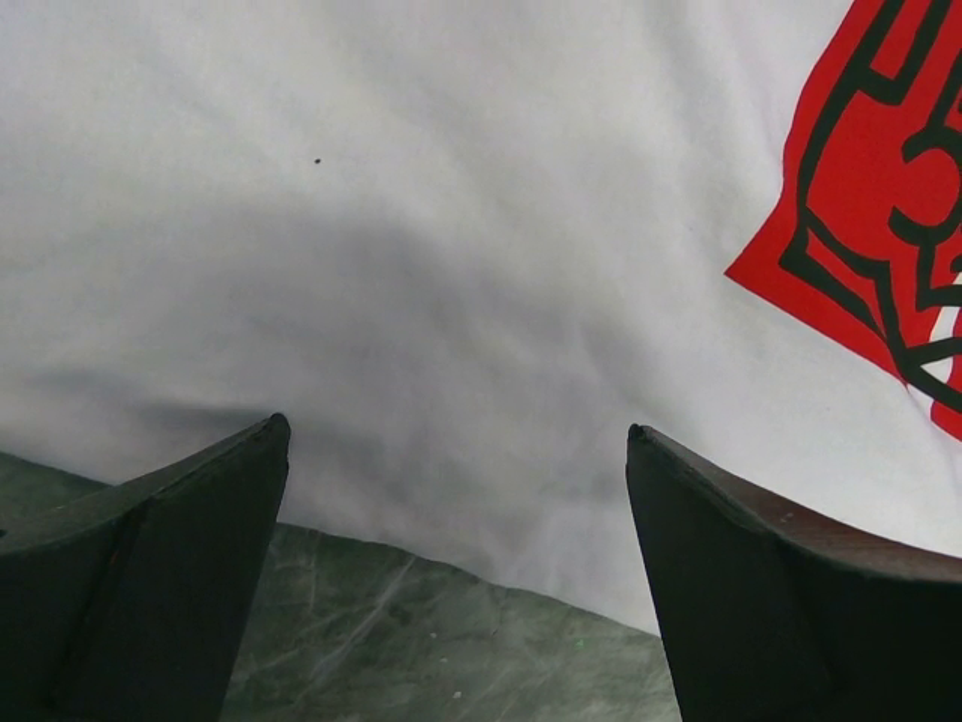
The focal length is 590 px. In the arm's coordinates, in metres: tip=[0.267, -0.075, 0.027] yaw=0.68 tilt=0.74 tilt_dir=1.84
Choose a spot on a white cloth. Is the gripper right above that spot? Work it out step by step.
White cloth: at (466, 297)
Where the gripper would land: (437, 415)
Offset right in the image ≈ 0.008 m
Offset up in the image ≈ 0.032 m
Image right, in the arm's axes = (cos(yaw), sin(yaw)) = (cos(0.68), sin(0.68)) = (0.778, 0.629)
Image up, in the arm's axes = (-sin(yaw), cos(yaw)) = (-0.629, 0.778)
Move = offset right × image right + offset up × image up = 0.008 × (0.778, 0.629) + 0.032 × (-0.629, 0.778) = (-0.014, 0.030) m
Goal = tip + move = (0.267, -0.075) + (-0.014, 0.030) = (0.253, -0.045) m
Length of the move = √((-0.014)² + 0.030²) = 0.033 m
Lined up (within 0.02 m)? 0.033 ≥ 0.02, so no
